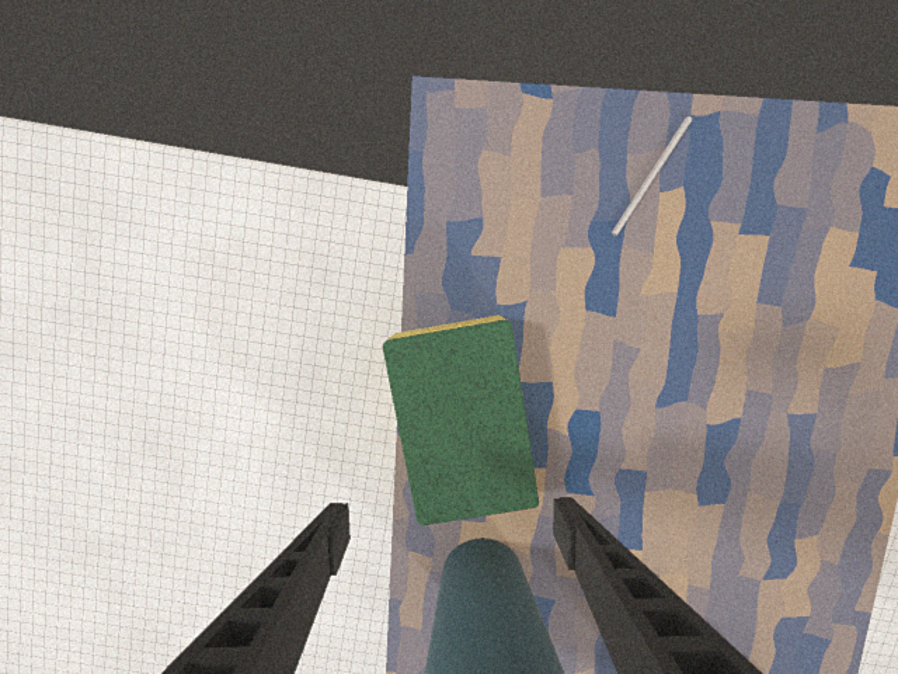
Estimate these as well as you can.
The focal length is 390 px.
Operator: As the gripper's camera sees it, which way, up or down, to aim at the driver bit?
Robot: up
Operator: In gripper coordinates, how is the cup offset from the fingertips?
Robot: right: 1.8 cm; down: 7.7 cm; forward: 4.5 cm
Operator: What is the up/down distance the TCP must travel in the tool frame to align with the sponge?
Robot: up: 0.7 cm
Operator: Lateral offset, tool tip to the driver bit?
Robot: right: 11.3 cm
Operator: Still short of the sponge after the jaws advance 10 cm straight ahead?
Robot: no
Operator: Is point <421, 98> located on the left relative to the gripper in this image?
Robot: yes
